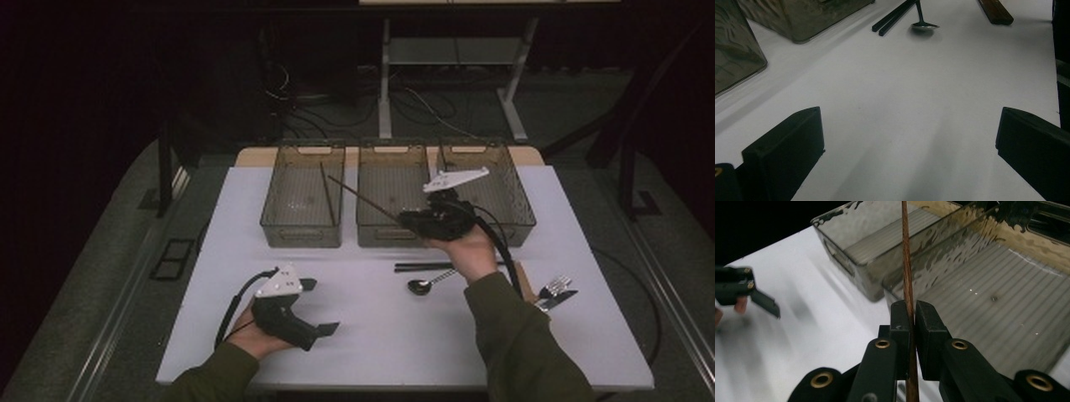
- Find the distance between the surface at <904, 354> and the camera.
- Approximately 0.075 m.
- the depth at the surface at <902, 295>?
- It's 0.230 m away.
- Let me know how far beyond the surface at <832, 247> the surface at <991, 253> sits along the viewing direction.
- Around 0.041 m, I think.
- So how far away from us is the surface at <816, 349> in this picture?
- Approximately 0.241 m.
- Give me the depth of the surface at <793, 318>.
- The depth is 0.276 m.
